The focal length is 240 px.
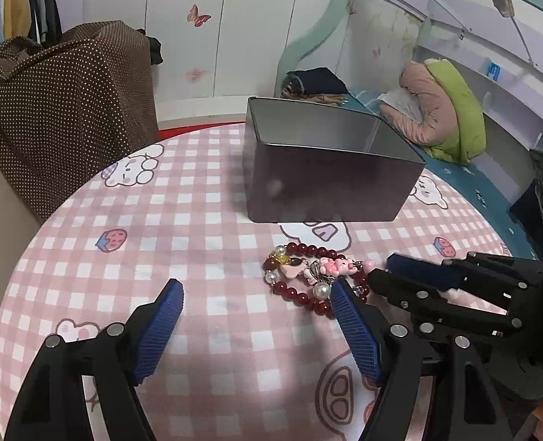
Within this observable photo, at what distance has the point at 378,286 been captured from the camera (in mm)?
151

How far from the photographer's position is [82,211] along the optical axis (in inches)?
6.58

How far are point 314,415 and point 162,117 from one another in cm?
122.2

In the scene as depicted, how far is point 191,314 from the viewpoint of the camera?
0.429ft

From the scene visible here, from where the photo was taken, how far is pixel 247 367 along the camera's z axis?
115 mm

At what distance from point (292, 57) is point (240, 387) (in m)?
1.55

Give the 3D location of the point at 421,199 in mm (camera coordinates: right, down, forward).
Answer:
(186, -26, 255)

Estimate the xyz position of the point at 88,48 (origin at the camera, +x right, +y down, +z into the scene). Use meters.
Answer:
(-0.420, -0.405, 0.329)

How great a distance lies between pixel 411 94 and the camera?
1.15 meters

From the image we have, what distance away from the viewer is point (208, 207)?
0.19 metres

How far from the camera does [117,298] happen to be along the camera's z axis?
0.13 m

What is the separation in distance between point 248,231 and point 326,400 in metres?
0.13

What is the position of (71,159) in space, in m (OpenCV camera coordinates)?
(-0.553, -0.170, 0.485)

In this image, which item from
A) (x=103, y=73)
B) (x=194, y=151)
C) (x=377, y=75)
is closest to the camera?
(x=194, y=151)

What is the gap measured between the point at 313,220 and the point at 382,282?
77 millimetres

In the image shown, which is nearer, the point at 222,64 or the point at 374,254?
the point at 374,254

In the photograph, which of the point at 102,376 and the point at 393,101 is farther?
the point at 393,101

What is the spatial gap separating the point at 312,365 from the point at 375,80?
1.98 meters

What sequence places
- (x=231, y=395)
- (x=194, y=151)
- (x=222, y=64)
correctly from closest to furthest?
(x=231, y=395), (x=194, y=151), (x=222, y=64)

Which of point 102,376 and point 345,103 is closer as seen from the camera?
point 102,376

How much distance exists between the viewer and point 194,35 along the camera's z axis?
0.96 metres

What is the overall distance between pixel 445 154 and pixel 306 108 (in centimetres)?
134.7

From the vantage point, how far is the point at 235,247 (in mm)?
170
